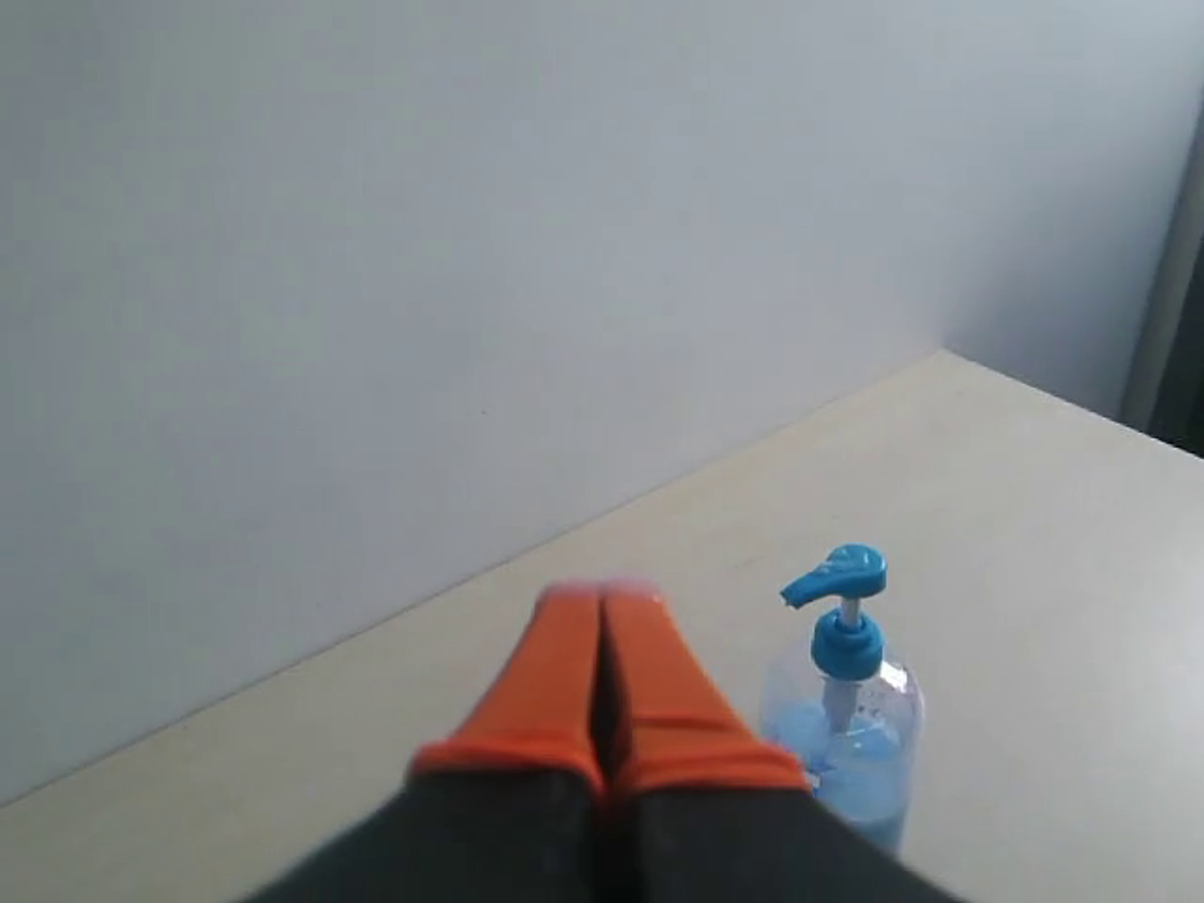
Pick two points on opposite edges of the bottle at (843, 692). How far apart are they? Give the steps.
Actual size ≈ 8.1 cm
Edges: (767, 681), (921, 705)
Apparent size = sqrt((921 - 767)^2 + (705 - 681)^2) = 156 px
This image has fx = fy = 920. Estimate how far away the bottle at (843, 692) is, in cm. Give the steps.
Depth = focal length * actual size / apparent size = 920 * 8.1 / 156 = 47.8 cm
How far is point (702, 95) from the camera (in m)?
0.74
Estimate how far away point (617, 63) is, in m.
0.68
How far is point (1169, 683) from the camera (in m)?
0.69
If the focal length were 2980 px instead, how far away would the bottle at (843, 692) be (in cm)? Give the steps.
Depth = focal length * actual size / apparent size = 2980 * 8.1 / 156 = 154.7 cm
